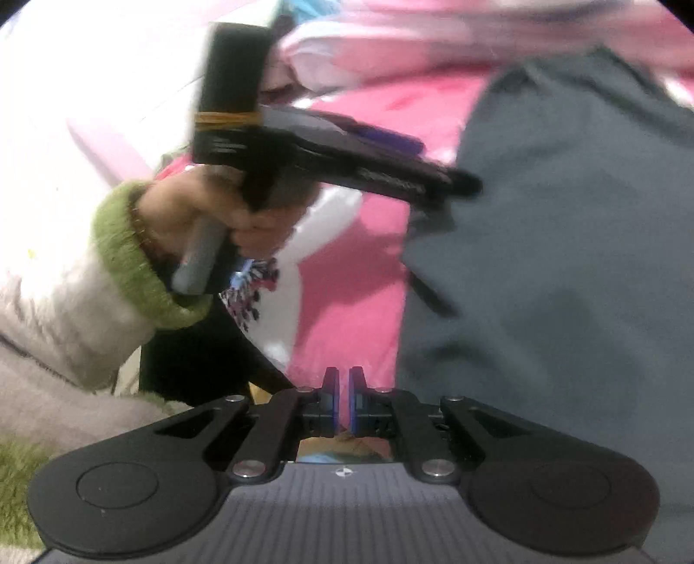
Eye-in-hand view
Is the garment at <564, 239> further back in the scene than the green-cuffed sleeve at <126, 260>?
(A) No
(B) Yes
(A)
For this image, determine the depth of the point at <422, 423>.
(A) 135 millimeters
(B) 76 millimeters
(B)
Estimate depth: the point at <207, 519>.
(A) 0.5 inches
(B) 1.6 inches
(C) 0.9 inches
(B)
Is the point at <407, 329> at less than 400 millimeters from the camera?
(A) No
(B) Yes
(B)
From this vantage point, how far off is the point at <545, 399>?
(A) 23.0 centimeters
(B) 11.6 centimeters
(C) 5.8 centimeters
(B)
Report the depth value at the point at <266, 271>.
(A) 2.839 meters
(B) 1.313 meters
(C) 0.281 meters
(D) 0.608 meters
(C)
